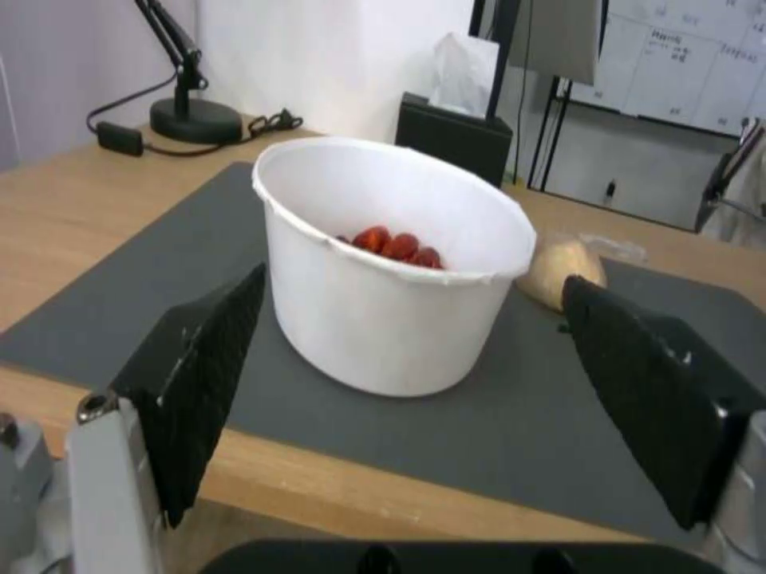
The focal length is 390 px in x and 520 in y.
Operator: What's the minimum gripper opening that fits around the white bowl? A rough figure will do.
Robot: 7 inches
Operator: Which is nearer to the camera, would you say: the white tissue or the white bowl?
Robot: The white bowl
